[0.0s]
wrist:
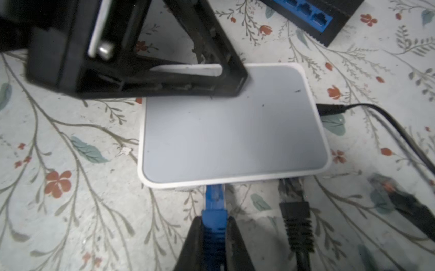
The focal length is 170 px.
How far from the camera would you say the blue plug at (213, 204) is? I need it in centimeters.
8.9 centimeters
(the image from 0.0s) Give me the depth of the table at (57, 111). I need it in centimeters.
11.3 centimeters
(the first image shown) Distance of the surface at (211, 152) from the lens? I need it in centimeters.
9.6 centimeters
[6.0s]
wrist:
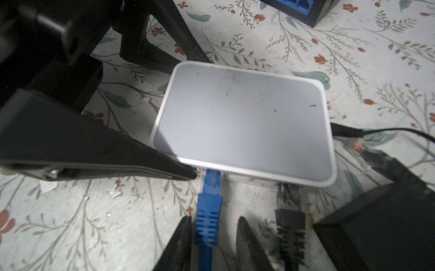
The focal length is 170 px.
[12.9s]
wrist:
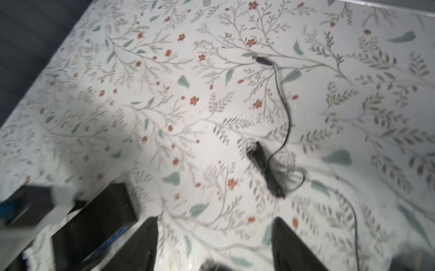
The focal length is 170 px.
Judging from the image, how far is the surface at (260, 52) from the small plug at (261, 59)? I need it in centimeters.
2.1 centimeters
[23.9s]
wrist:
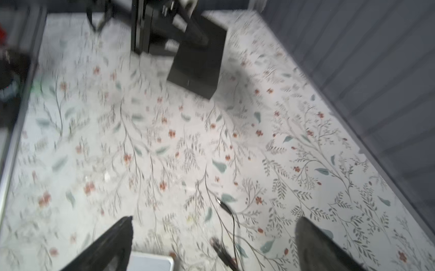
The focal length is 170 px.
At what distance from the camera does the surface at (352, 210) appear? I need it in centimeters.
35.7 centimeters
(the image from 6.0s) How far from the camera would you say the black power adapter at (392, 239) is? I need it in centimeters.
8.2 centimeters
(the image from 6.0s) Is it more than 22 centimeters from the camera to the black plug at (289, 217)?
no
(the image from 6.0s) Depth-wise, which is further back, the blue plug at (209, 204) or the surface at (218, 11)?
the surface at (218, 11)
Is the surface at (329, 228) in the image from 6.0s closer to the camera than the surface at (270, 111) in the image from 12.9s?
yes
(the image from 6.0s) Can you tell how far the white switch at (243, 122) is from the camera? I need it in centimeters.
10.3 centimeters
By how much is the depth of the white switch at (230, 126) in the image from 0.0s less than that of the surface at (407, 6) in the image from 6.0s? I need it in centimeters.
10.3 centimeters
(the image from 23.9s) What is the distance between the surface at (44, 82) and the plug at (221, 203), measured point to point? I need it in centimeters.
46.6 centimeters
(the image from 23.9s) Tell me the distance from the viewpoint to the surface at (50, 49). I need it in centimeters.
42.8 centimeters
